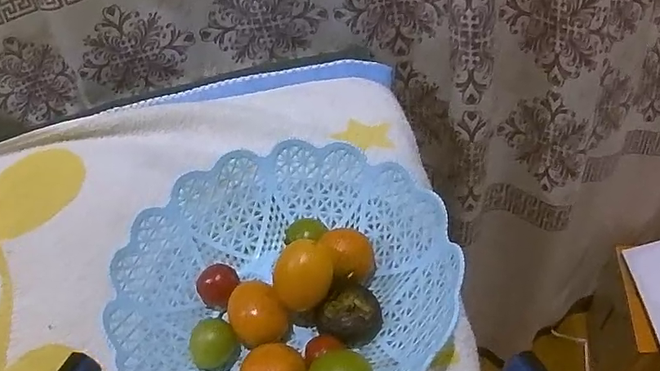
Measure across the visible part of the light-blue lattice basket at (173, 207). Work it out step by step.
Real span ~ 20.7 cm
Edges: (114, 360), (446, 234)
Apparent span = sqrt((446 - 114)**2 + (360 - 234)**2) = 355 px
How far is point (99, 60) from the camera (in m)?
0.551
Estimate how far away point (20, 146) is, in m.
0.542
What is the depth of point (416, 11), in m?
0.531
